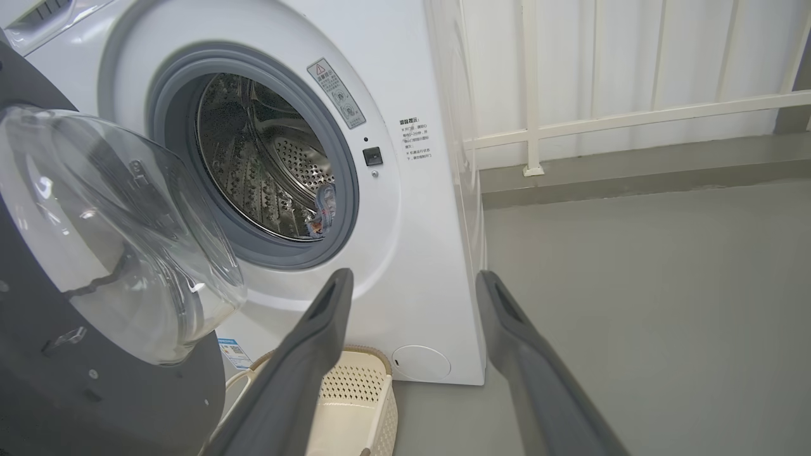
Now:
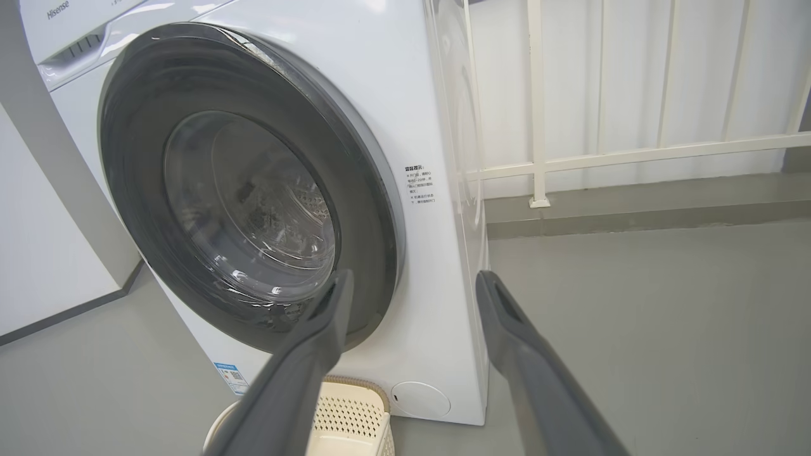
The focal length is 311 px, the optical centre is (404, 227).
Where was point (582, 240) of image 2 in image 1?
[576, 207]
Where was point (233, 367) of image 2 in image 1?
[232, 341]
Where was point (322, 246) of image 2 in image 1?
[317, 216]
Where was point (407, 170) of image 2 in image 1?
[401, 123]
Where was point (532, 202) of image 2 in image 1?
[526, 171]
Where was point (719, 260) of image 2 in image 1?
[711, 221]
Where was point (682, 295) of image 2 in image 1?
[675, 255]
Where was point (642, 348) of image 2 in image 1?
[636, 306]
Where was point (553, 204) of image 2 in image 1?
[547, 171]
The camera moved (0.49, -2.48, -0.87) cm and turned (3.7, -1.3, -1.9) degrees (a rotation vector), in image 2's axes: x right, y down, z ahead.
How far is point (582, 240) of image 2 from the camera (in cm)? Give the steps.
In image 1: (576, 207)
Lens distortion: small
With the camera's turn undone = (576, 207) rotated by (-3.7, 1.3, 1.9) degrees = (585, 233)
Parallax in y = 233 − 240 = -7 px, too small to triangulate
Depth ≈ 100.1 cm
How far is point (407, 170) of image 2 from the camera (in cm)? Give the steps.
In image 1: (401, 123)
Lens distortion: small
With the camera's turn undone = (401, 123) rotated by (-3.7, 1.3, 1.9) degrees = (411, 145)
Parallax in y = 145 − 170 = -25 px
Pixels from centre = 145 − 227 = -82 px
Depth = (focal length × move down − pixels from centre × move ahead) ÷ parallax = (311 × (-2.48) − (-82) × (-0.87)) ÷ (-25) = (-771.28 − 71.34) ÷ (-25) = -842.62 ÷ (-25) = 33.7 cm
